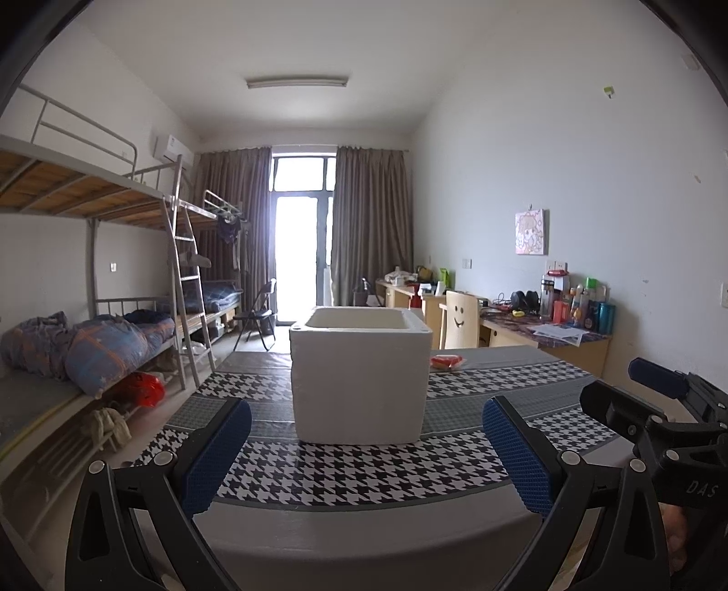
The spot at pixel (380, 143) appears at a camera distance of 3.71 m.
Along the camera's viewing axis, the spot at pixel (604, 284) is 1.02 m out.
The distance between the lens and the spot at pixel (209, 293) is 3.15 m.
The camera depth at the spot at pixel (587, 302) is 1.08 m.
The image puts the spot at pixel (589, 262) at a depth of 1.11 m.
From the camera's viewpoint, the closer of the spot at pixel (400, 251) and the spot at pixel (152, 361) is the spot at pixel (152, 361).
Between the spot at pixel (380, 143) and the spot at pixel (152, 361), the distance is 4.12 m.
